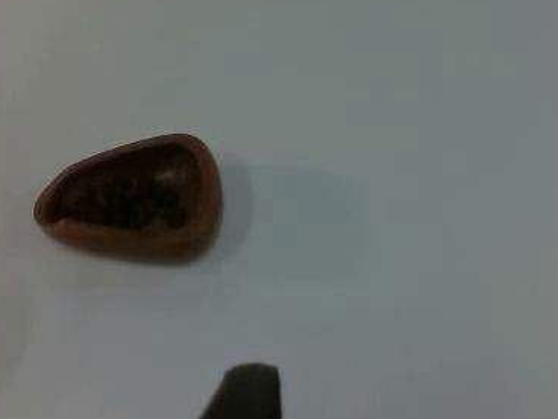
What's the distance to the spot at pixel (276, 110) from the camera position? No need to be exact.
53cm
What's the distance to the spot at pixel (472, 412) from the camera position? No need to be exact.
41cm
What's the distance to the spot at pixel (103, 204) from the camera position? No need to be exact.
48cm
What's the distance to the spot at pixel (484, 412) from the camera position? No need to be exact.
41cm
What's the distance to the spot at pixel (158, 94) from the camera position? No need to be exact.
55cm
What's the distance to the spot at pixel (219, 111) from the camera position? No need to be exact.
53cm
